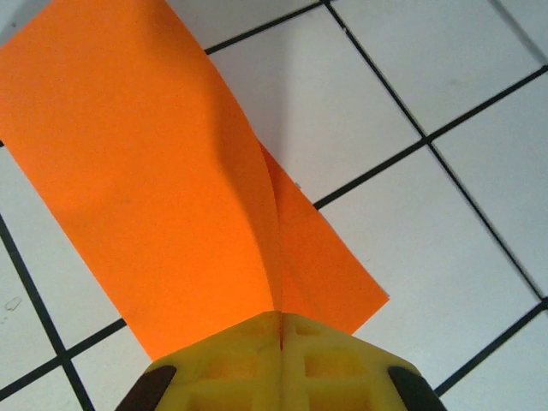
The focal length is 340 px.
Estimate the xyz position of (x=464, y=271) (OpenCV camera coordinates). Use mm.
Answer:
(95, 32, 166)

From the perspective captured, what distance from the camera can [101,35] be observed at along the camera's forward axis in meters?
0.169

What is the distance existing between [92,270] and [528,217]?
218mm

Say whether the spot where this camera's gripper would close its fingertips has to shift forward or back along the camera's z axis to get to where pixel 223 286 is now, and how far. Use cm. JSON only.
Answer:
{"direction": "forward", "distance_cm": 5.6}

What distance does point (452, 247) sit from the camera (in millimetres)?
169

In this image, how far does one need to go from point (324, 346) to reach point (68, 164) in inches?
5.57

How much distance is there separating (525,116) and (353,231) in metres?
0.128

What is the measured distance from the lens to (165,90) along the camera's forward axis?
0.165 metres

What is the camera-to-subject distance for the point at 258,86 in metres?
0.177

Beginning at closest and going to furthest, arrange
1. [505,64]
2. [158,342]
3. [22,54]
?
[158,342] < [22,54] < [505,64]

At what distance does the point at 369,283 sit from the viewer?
0.160 m

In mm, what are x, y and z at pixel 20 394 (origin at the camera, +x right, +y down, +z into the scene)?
(-99, 74, 133)

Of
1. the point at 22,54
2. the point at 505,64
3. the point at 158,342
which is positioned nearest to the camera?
the point at 158,342

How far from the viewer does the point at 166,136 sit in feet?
0.529

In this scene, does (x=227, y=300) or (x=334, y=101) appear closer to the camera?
(x=227, y=300)

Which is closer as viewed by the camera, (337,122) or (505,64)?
(337,122)

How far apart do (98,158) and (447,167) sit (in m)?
0.175

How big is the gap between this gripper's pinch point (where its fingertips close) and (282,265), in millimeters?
63

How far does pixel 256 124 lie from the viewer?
0.172 metres

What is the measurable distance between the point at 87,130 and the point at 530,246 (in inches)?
9.00

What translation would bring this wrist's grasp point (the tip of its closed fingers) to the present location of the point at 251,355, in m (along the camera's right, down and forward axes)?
(-0.006, -0.003, -0.023)

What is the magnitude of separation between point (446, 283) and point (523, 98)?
0.405 feet

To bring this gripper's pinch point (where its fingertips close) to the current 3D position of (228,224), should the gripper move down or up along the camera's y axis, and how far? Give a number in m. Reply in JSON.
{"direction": "up", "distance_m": 0.026}

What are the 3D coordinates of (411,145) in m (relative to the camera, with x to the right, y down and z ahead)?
(0.074, -0.033, 0.180)

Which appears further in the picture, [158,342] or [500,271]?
[500,271]

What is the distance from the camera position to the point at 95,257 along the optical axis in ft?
0.483

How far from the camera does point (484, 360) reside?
0.516 feet
